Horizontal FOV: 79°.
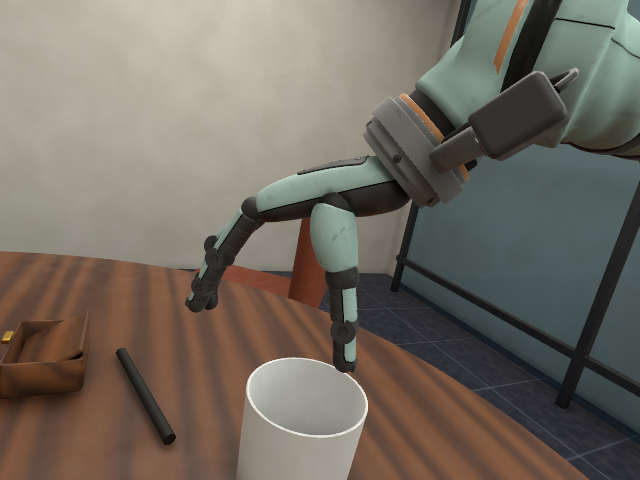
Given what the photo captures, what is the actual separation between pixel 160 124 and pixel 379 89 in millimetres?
1619

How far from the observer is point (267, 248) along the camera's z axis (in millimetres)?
2963

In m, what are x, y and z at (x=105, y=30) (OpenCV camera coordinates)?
(-1.191, -1.163, 2.148)

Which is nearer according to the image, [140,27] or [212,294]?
[212,294]

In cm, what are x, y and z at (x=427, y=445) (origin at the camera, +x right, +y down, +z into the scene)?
(11.7, 22.3, 42.0)

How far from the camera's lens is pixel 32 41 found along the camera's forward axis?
6.661 feet

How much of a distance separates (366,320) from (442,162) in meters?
2.366

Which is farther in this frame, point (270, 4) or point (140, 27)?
point (270, 4)

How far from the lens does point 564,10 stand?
15.6 centimetres

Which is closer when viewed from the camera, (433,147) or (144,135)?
(433,147)

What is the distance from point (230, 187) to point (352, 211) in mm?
2596

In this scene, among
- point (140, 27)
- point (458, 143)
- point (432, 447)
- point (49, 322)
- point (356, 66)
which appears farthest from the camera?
point (356, 66)

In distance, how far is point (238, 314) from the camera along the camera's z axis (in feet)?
2.080

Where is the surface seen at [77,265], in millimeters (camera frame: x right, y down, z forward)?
(-439, 46, 701)

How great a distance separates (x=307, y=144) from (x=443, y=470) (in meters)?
2.646

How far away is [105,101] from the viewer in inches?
88.35

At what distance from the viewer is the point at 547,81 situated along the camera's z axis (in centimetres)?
11.7

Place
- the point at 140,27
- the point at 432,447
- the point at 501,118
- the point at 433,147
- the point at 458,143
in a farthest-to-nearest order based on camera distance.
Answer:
the point at 140,27, the point at 432,447, the point at 433,147, the point at 458,143, the point at 501,118

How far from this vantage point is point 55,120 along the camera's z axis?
2.170 m

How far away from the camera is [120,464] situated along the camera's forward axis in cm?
32.8

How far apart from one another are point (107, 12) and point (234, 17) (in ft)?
2.319

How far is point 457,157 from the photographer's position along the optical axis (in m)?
0.164

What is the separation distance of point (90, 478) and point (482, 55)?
1.311 ft
